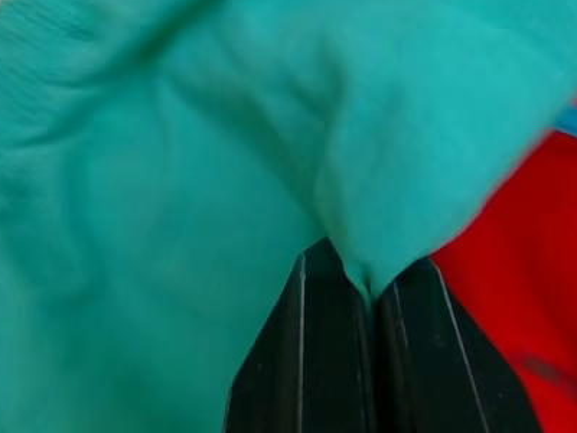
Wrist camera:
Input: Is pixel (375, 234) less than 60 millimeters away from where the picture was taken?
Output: no
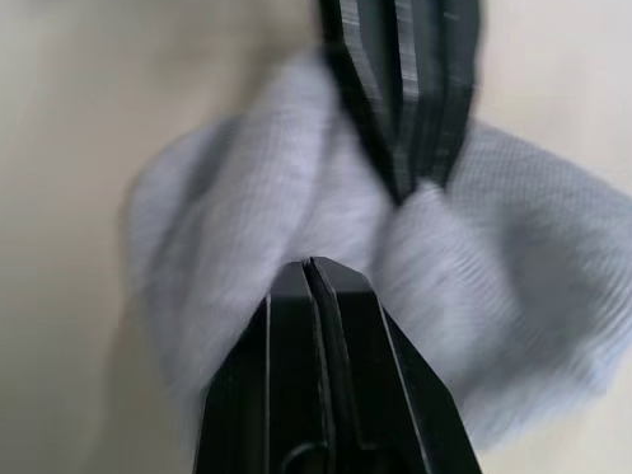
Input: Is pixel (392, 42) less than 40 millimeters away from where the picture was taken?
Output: no
